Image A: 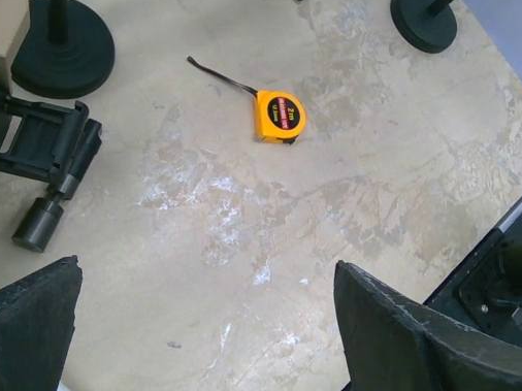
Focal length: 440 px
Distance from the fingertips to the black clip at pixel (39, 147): 6.8 inches.
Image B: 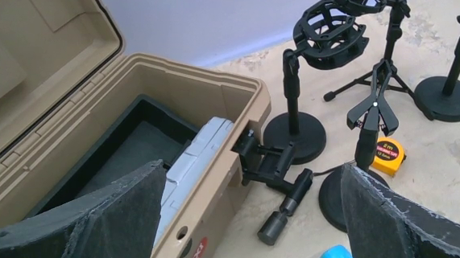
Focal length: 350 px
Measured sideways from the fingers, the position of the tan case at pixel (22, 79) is 11.7 inches to the left.
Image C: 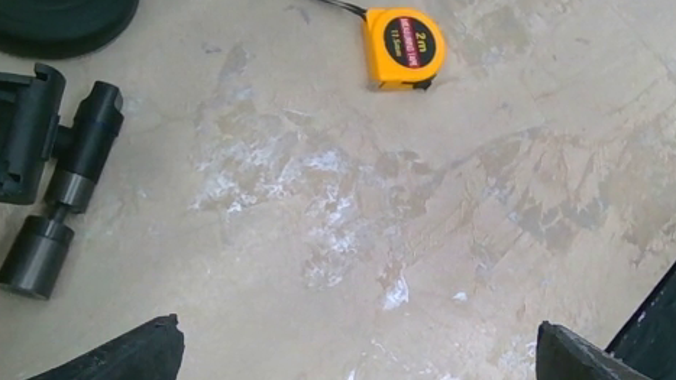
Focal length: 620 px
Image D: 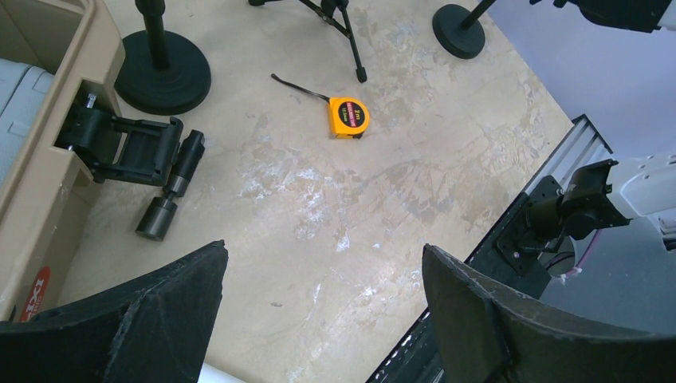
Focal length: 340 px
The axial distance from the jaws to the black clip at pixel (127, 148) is 4.7 inches.
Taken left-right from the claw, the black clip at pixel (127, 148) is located 6.2 inches to the left.
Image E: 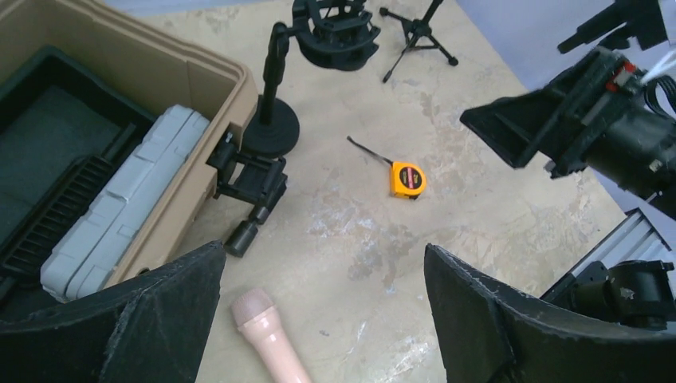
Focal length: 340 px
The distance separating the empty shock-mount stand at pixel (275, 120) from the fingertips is 16.0 inches.
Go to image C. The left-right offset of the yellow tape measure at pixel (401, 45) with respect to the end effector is 0.6 inches to the right.
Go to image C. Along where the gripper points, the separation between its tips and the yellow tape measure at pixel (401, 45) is 12.1 inches.
